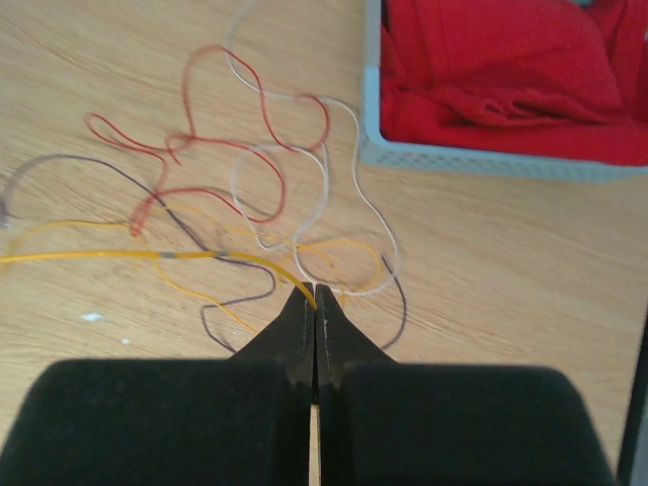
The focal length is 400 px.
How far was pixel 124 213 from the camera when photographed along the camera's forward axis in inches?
13.79

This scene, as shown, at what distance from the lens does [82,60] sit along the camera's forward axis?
355mm

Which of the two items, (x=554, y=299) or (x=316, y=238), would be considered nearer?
(x=316, y=238)

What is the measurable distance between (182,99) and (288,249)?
0.170 m

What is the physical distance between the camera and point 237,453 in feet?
0.097

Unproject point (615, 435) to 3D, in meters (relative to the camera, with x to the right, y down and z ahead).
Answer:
(0.297, 0.196, 0.405)

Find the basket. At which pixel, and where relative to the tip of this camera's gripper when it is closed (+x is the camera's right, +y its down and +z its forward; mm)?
(456, 161), offset (119, -91, 197)

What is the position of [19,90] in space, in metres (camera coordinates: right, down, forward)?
(-0.269, -0.136, 0.345)

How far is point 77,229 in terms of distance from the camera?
343 millimetres

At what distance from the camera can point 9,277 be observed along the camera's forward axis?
33.1 cm

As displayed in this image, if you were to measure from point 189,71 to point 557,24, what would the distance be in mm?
341

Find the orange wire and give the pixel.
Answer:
(203, 254)

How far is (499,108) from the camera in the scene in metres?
0.306

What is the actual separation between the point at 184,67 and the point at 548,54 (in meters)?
0.336

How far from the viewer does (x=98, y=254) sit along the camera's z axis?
344 millimetres

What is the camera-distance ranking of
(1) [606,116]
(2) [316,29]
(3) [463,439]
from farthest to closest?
(2) [316,29] → (1) [606,116] → (3) [463,439]

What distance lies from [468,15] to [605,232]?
0.269 meters

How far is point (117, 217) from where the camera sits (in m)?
0.349

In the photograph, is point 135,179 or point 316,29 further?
point 316,29
